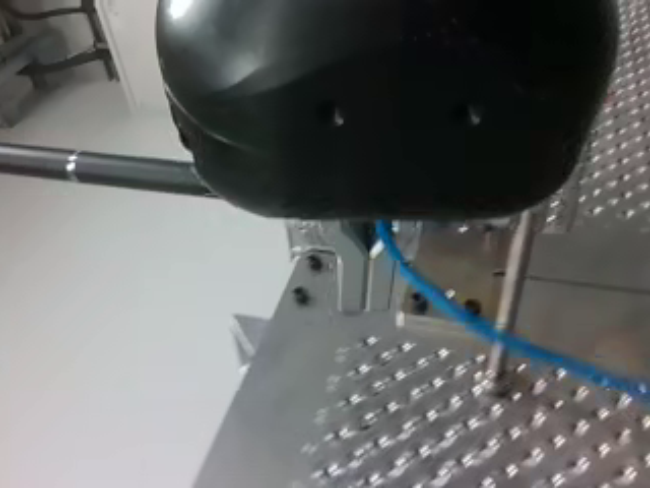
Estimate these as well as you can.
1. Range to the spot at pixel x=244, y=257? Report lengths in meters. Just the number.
1.450
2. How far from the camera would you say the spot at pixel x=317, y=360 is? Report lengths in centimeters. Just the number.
34.2
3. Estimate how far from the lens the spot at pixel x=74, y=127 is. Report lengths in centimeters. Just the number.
196.6
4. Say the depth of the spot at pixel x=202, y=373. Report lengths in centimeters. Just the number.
122.4
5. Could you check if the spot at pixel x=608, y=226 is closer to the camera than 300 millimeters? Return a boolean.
false
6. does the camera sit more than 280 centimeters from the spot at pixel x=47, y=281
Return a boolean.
false
